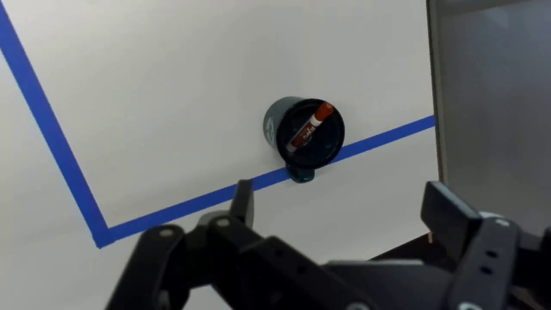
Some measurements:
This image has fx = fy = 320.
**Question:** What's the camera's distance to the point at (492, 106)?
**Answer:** Around 132.9 centimeters.

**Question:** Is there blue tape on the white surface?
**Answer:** Yes, there is blue tape on the white surface.

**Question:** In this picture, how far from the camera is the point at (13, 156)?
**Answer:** 42.2 centimeters, roughly.

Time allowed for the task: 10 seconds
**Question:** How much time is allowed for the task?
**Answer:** 10 seconds

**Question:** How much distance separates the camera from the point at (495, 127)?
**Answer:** Depth: 135.1 centimeters.

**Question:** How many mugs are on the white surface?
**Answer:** One mug

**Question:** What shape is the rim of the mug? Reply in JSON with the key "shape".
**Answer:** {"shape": "round"}

